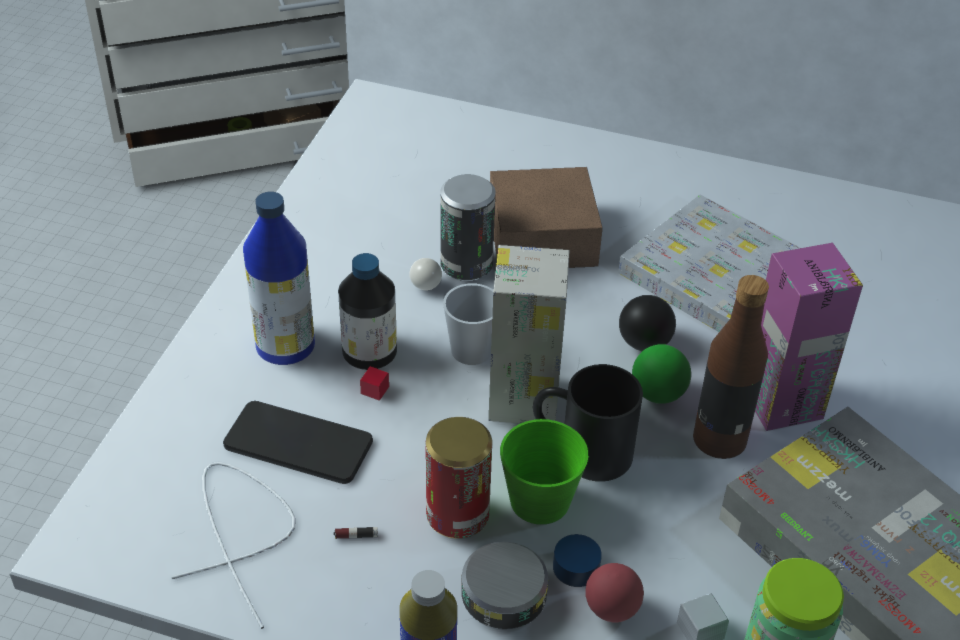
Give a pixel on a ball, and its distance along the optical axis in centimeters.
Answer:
[647,322], 155.9 centimeters

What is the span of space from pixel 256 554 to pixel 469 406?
300 mm

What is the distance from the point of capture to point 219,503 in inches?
56.28

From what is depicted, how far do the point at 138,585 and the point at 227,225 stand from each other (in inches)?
58.29

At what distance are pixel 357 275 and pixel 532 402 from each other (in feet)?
0.78

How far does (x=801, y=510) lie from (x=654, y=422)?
0.714 ft

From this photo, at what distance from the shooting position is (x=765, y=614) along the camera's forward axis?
1212 millimetres

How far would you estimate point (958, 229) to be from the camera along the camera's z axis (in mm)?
1780

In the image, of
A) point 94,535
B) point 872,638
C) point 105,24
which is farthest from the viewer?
point 105,24

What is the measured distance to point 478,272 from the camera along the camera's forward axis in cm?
167.7

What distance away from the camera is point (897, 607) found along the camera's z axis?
4.217ft

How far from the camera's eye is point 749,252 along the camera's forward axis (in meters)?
1.69

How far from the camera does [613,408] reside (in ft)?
4.88

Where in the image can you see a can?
(458, 476)

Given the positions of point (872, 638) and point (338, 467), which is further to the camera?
point (338, 467)

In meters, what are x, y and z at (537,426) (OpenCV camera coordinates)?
(0.060, 0.111, 1.420)

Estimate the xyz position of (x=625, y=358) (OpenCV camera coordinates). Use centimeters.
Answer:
(17.1, 4.5, 159.7)

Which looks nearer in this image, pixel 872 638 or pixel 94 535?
pixel 872 638

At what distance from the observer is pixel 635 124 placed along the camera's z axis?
74.70 inches
